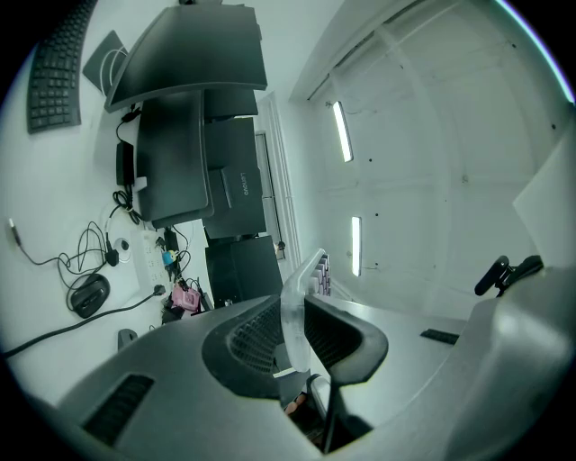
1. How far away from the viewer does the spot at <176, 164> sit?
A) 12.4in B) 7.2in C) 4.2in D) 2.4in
A) 12.4in
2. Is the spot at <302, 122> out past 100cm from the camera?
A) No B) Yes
B) Yes
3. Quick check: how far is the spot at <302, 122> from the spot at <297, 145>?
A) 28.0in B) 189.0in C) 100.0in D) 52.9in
A) 28.0in
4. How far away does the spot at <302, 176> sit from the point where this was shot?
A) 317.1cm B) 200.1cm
A) 317.1cm
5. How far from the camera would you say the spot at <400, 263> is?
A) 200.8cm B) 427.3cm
A) 200.8cm
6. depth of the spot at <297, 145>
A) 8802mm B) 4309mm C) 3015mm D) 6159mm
C) 3015mm
